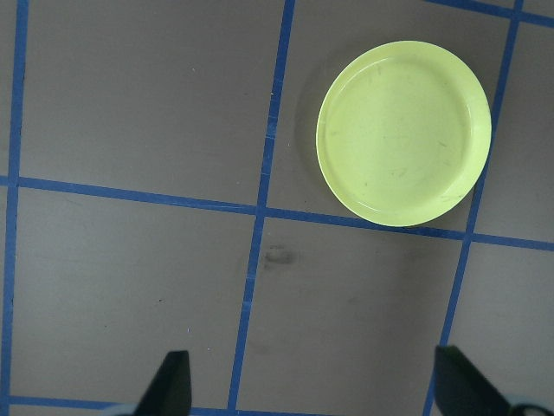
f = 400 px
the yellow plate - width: 182 mm.
